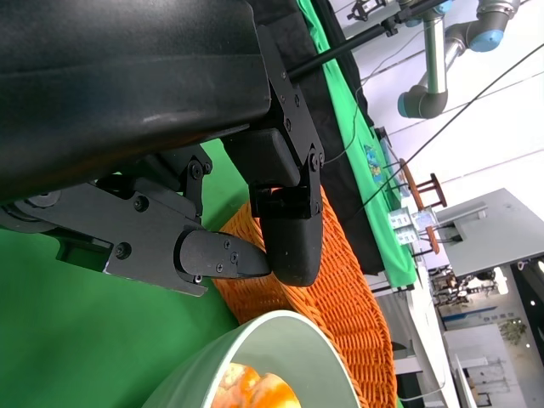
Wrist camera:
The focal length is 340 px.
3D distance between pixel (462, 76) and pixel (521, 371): 511 centimetres
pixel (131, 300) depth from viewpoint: 22 centimetres
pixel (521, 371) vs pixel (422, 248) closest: Pixel (422, 248)
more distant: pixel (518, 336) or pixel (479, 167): Pixel (518, 336)
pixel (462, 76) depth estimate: 173 centimetres
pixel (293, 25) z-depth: 79 centimetres
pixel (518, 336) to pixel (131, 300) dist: 598 centimetres
